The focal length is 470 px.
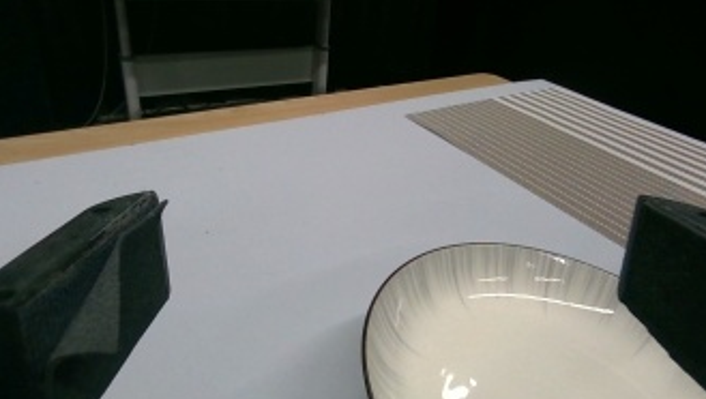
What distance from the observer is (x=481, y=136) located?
1.660 feet

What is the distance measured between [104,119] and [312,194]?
5.109ft

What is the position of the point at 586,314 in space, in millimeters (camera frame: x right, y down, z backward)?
(129, 63, -259)

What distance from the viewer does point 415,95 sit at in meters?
0.633

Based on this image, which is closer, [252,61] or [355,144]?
[355,144]

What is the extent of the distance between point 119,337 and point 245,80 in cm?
183.3

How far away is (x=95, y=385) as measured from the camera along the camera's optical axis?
2.69 inches

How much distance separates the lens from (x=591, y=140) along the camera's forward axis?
52.3cm

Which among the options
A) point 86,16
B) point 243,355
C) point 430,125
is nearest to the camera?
point 243,355

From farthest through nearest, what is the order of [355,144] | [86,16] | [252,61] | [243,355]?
[252,61] → [86,16] → [355,144] → [243,355]

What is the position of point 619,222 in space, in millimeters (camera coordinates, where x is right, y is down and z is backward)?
(219, 18, -385)

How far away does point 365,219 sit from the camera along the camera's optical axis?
35.5 cm

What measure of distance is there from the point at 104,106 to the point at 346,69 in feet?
3.242

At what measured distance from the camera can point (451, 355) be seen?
23.7 cm

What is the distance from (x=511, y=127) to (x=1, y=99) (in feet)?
4.980

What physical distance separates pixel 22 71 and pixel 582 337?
63.73 inches

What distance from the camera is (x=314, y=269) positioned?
0.301 m

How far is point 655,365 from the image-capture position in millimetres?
237

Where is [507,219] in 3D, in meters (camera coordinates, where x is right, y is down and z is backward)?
(0.123, 0.016, -0.374)

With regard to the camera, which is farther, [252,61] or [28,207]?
[252,61]

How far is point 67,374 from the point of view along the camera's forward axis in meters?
0.062

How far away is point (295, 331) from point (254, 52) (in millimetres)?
1663

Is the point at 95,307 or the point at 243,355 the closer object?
the point at 95,307
